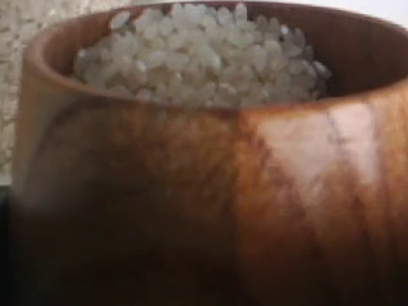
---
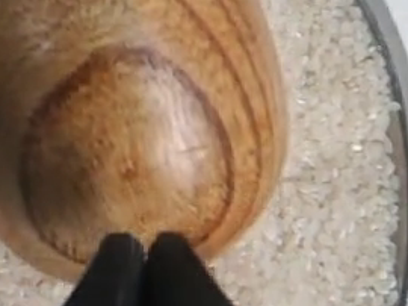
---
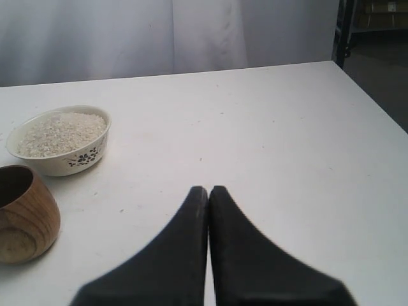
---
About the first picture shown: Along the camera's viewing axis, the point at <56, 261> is 8.8 cm out.
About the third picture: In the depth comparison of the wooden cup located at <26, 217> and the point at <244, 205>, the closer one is the wooden cup located at <26, 217>.
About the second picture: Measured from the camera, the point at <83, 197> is 13.6 cm away.
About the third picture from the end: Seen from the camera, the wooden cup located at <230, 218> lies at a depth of 7.6 cm.
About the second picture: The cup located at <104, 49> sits 12.7 cm from the camera.
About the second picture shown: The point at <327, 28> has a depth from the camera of 22.3 cm.
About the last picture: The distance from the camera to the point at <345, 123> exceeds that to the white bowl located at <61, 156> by 11.3 cm.
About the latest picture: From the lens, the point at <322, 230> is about 32.0 cm away.
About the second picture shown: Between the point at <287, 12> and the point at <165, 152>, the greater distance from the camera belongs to the point at <287, 12>.
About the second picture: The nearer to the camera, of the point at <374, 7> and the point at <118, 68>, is the point at <118, 68>.
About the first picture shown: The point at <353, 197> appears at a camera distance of 8.0 cm.
